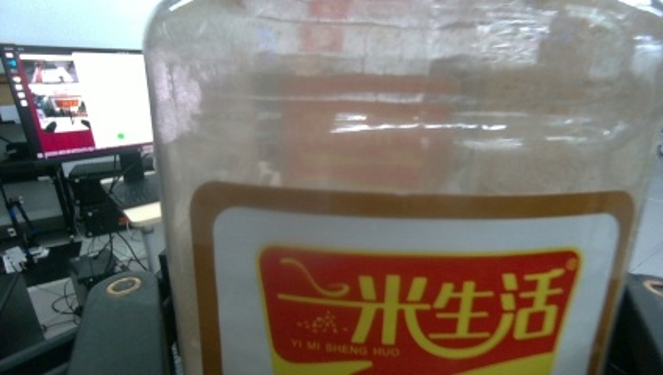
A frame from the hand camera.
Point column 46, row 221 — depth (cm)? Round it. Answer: 233cm.
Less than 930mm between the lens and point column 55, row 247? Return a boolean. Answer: False
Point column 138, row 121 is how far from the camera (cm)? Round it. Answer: 124cm.
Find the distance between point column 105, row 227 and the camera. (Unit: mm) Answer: 2311mm.
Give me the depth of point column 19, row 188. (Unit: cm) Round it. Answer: 219cm.
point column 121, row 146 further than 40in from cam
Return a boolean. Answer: True
